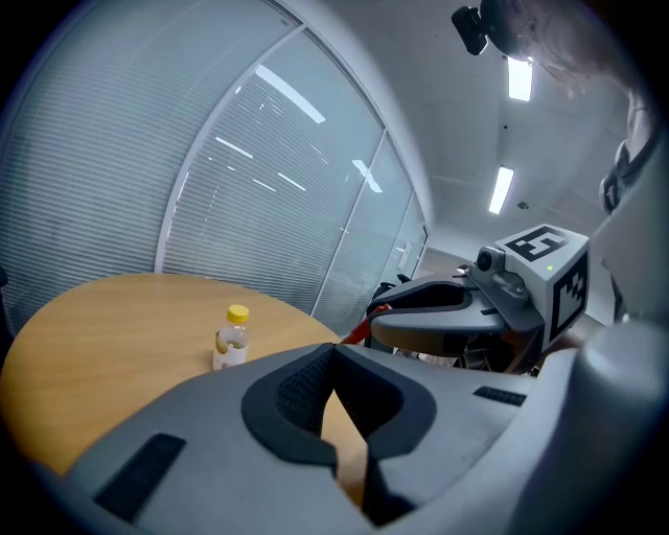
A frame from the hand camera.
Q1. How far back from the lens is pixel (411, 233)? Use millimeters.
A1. approximately 2552 millimeters

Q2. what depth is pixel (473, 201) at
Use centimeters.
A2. approximately 283.8 centimeters

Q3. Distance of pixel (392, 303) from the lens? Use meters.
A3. approximately 0.143 meters

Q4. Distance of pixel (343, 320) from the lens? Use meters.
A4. approximately 1.848 meters

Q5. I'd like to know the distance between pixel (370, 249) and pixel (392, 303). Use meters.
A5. approximately 1.631 meters

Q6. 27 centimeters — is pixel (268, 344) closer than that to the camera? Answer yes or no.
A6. no

